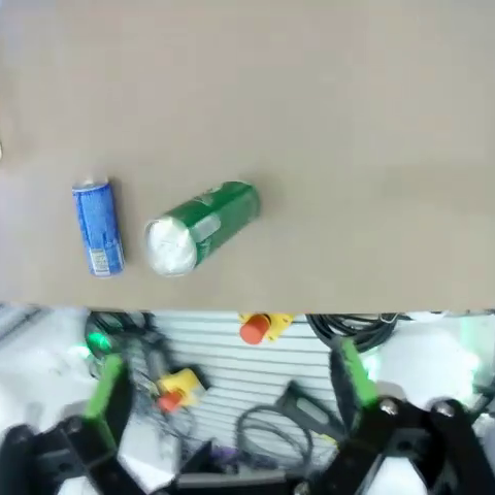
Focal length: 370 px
In the real world, how wide is the green can? (Unit: inches) Round it. Write numbers in words. Answer: two inches
What's the distance to the green can from the camera position? (Unit: inches) Round it. Write numbers in words. Answer: eleven inches
